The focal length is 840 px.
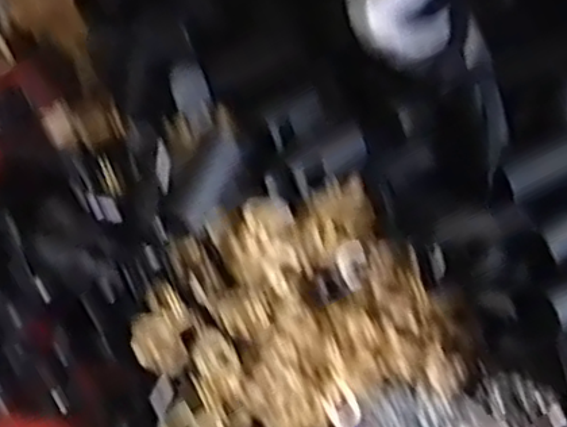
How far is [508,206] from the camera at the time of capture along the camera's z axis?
1.658 feet

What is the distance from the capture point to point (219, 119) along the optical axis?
541 mm

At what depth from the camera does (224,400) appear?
0.47 metres

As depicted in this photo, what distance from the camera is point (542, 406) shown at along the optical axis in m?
0.52

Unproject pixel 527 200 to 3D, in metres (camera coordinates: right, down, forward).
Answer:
(0.149, -0.007, 0.535)

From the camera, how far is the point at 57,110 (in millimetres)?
575

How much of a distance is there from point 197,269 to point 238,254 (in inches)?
1.02

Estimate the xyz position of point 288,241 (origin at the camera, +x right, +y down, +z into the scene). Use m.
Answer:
(0.002, 0.017, 0.512)

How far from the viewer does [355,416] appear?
1.627 ft

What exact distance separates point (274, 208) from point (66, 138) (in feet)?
0.52

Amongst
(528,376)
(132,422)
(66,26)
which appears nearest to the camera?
(132,422)

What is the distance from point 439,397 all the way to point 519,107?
0.626 feet

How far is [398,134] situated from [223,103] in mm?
111

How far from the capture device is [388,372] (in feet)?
1.67

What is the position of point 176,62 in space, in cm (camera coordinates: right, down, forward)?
(-6.8, -9.4, 54.0)

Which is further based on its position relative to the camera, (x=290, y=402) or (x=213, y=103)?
(x=213, y=103)

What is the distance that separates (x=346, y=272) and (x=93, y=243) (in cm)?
15.5

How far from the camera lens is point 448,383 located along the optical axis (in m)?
0.51

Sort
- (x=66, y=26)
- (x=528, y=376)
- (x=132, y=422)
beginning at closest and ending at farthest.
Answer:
(x=132, y=422) < (x=528, y=376) < (x=66, y=26)

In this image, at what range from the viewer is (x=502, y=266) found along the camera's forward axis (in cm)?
49.7

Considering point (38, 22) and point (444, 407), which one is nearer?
point (444, 407)

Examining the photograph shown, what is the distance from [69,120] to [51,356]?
17.1 centimetres

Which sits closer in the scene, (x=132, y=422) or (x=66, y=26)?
(x=132, y=422)
